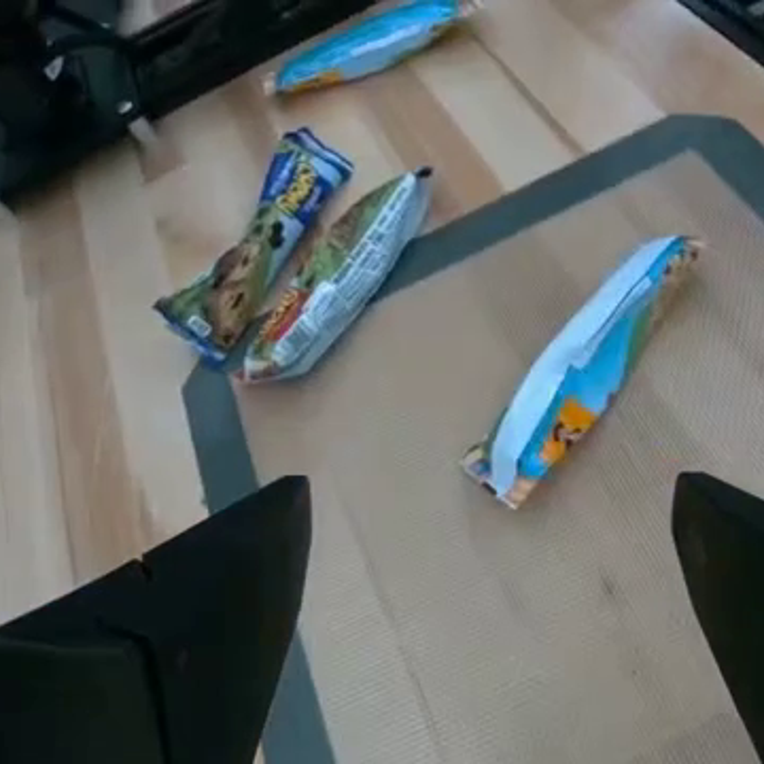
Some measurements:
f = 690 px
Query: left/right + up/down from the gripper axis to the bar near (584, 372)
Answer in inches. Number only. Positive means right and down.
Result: [1.8, 1.1]
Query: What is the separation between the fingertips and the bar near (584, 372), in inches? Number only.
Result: 6.4
